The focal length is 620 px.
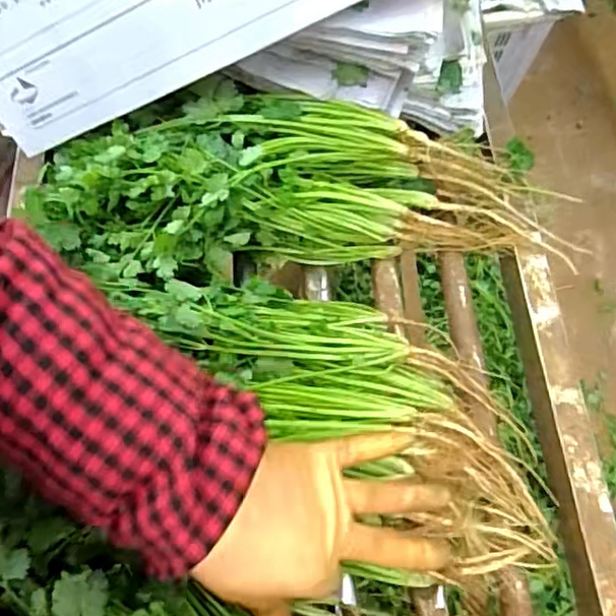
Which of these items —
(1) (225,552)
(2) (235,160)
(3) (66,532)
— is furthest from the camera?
(2) (235,160)

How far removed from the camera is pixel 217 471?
0.987 feet

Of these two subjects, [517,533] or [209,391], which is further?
[517,533]

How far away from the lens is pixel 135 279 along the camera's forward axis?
463mm

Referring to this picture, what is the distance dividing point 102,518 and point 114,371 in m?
0.072

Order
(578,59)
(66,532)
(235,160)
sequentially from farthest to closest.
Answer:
(578,59) → (235,160) → (66,532)

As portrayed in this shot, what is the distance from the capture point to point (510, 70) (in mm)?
1456

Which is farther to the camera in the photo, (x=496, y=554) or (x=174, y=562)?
(x=496, y=554)

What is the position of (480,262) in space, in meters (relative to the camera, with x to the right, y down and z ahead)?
(0.388, -0.102, 1.403)

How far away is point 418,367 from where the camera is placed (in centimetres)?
48.4

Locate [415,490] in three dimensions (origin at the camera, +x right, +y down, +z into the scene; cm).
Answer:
(6.7, 11.4, 38.9)

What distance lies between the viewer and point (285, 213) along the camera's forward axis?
49.1 cm

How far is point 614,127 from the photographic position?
1669 millimetres

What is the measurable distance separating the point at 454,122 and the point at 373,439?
1.064 feet

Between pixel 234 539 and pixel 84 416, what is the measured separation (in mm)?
102

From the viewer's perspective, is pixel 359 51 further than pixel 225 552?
Yes

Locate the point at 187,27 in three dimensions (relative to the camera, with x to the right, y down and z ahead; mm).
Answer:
(-87, -202, 450)

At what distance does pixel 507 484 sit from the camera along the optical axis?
0.448 metres

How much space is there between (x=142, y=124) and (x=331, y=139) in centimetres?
15.7

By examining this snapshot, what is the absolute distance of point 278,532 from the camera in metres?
0.329

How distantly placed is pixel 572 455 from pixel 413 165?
0.841ft

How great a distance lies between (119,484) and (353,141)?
323mm

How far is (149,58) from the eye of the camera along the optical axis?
46.6cm
